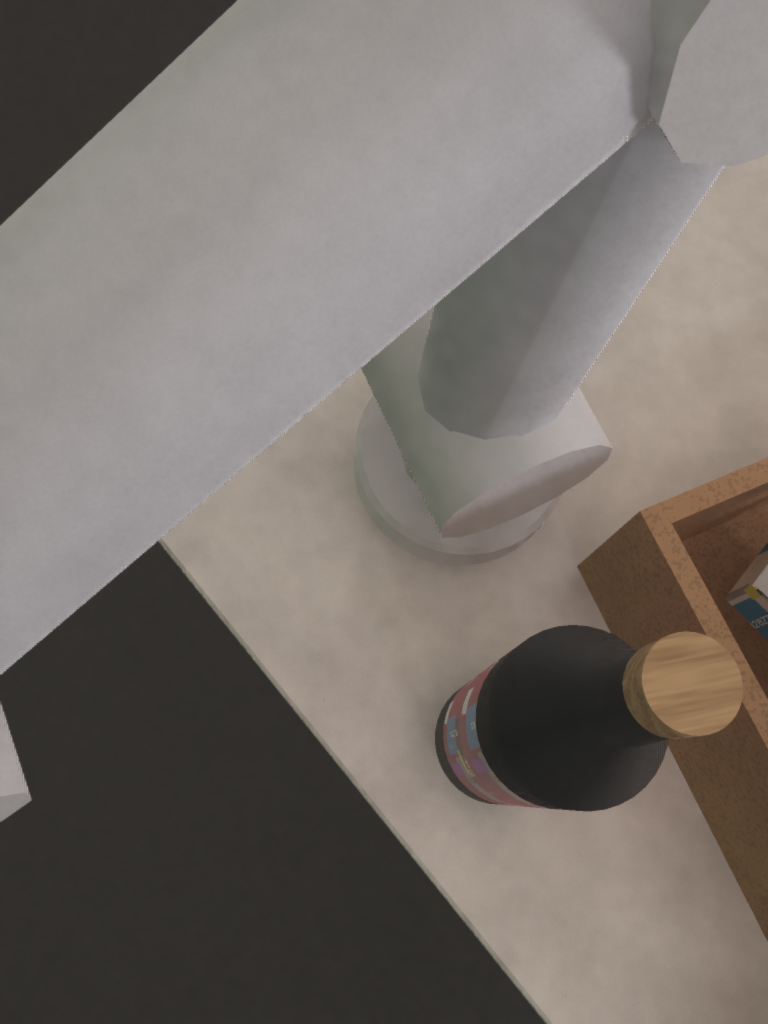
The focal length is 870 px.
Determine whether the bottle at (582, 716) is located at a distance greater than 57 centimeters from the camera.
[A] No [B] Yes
[A]

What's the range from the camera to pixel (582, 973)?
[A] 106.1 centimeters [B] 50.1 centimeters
[B]

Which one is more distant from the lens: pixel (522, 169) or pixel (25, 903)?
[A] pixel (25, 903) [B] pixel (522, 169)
[A]

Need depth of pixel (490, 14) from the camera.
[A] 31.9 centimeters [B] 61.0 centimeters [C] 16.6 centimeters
[C]

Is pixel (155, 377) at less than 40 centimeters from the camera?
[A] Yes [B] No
[A]

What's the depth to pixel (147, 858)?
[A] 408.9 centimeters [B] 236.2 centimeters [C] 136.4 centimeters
[C]

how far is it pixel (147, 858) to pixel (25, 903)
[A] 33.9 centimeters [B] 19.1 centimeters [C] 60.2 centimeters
[B]

